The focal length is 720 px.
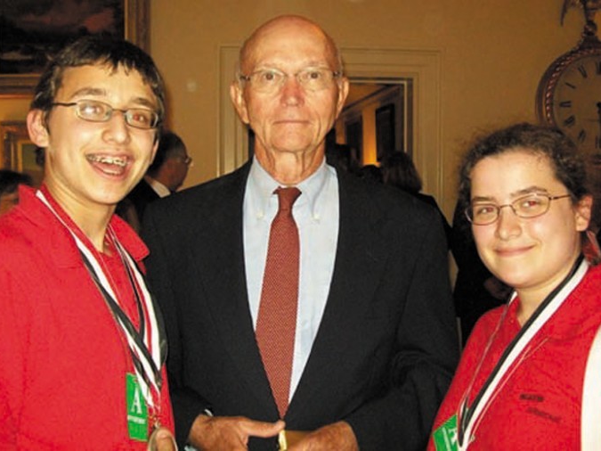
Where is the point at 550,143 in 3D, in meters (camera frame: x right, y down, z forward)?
(0.56, -0.19, 1.63)

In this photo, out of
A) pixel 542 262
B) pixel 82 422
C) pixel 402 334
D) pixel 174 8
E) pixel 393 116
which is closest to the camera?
pixel 82 422

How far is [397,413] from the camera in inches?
68.6

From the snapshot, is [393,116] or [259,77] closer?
[259,77]

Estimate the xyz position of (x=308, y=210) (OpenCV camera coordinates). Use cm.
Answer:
(2, -4, 191)

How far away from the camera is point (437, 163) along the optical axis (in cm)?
571

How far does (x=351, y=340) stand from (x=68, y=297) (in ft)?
2.30

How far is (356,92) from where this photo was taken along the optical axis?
32.3 feet

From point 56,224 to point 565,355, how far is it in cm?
104

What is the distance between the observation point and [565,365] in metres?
1.40

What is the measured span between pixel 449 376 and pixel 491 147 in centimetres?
60

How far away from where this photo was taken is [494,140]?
1685 millimetres

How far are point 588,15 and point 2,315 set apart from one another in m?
5.60

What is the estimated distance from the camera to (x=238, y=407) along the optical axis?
5.72ft

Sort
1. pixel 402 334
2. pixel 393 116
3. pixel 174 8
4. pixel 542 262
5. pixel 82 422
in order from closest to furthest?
1. pixel 82 422
2. pixel 542 262
3. pixel 402 334
4. pixel 174 8
5. pixel 393 116

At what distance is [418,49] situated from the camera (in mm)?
5653

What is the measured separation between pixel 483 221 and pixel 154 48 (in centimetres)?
424

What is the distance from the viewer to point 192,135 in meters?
5.48

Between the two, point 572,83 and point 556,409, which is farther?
point 572,83

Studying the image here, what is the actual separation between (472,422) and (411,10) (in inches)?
181

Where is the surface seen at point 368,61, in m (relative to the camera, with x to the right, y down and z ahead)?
(0.52, -1.27, 5.60)

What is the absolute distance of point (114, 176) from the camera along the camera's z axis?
155 cm

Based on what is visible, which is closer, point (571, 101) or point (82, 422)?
point (82, 422)
